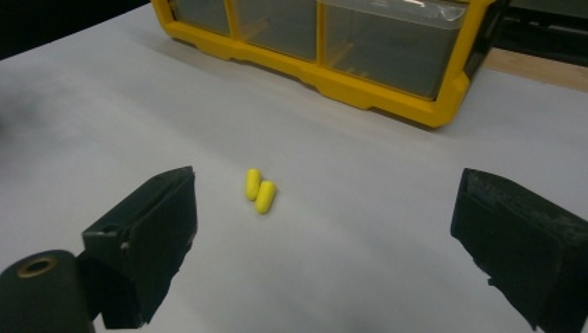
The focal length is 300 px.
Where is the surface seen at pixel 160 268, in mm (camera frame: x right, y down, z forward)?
(-32, 24, 71)

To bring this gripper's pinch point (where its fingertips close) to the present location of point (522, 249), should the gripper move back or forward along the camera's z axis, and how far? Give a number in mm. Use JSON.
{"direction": "back", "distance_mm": 46}

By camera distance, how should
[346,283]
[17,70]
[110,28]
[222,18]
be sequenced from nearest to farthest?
[346,283] → [222,18] → [17,70] → [110,28]

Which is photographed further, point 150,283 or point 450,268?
point 450,268

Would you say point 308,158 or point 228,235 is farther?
point 308,158

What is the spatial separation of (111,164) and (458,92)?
0.975 feet

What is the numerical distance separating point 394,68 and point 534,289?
22.7 cm

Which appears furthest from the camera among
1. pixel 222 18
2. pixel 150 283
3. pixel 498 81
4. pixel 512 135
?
pixel 222 18

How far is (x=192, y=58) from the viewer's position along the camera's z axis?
0.387 metres

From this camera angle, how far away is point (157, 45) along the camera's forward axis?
0.422 metres

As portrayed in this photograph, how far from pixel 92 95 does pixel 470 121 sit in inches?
15.91

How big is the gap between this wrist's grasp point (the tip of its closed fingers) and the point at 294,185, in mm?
128

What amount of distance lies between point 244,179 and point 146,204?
0.178m

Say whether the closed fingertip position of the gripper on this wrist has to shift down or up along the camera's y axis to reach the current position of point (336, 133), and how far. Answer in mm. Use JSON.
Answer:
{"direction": "up", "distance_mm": 36}

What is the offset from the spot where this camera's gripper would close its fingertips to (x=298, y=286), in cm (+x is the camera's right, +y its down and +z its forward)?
(-0.5, 6.8, 7.4)

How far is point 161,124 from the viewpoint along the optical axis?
0.302m

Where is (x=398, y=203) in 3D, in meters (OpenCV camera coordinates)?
(0.078, 0.027, 0.223)

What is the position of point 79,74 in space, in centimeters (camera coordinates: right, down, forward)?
(-27.1, -11.7, 38.0)

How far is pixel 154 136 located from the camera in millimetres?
290

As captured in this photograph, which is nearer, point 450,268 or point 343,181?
point 450,268

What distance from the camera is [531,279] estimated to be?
6.5 cm

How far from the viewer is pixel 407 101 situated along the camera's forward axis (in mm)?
263

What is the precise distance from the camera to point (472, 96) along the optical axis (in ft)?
0.990

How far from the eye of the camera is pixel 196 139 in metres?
0.284

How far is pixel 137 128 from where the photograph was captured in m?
0.300

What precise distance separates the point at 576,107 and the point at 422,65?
16.6cm

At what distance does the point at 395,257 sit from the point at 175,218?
159mm
